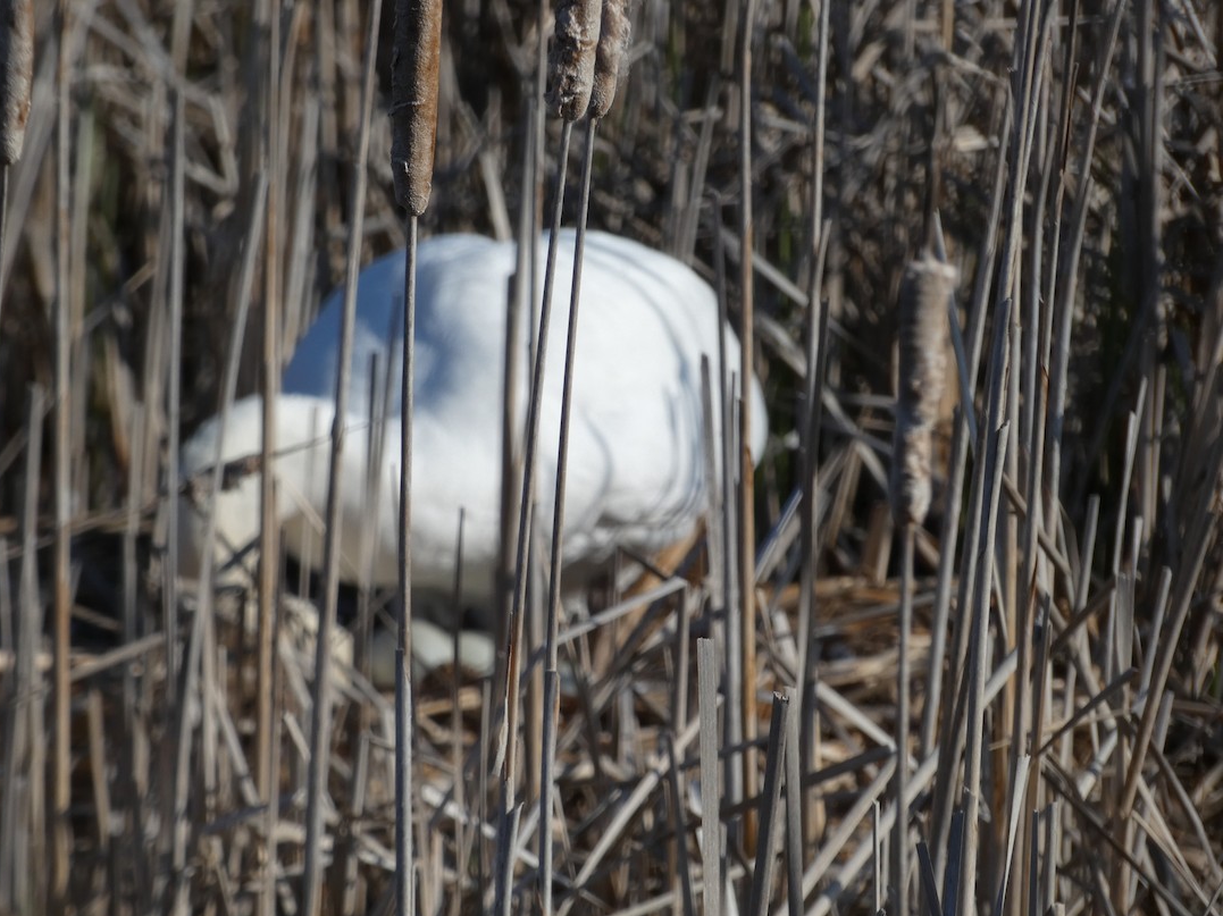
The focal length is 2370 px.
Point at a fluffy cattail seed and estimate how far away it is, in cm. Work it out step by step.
Position in the image: (918, 384)
Endpoints: (907, 523), (929, 259)
Apparent size = sqrt((929 - 907)**2 + (523 - 259)**2) = 265 px
Actual size ~ 16.0 cm
Depth = focal length * actual size / apparent size = 2370 * 16.0 / 265 = 143.1 cm
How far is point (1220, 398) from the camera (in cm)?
178.9
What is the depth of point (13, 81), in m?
1.31
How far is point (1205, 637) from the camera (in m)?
1.91
